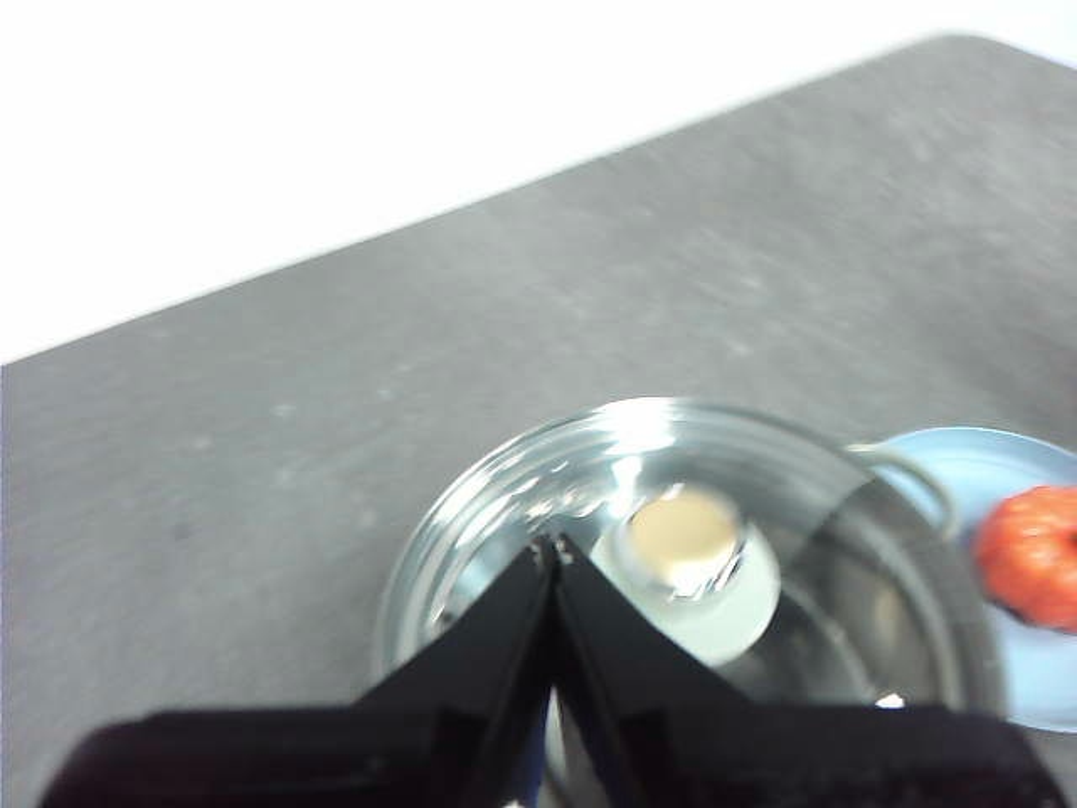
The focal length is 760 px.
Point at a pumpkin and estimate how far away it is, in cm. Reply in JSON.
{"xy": [1032, 556], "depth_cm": 40.4}
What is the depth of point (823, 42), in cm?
91.1
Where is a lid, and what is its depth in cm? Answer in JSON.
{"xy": [673, 537], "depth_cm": 27.0}
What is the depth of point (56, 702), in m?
0.457
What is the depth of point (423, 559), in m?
0.345
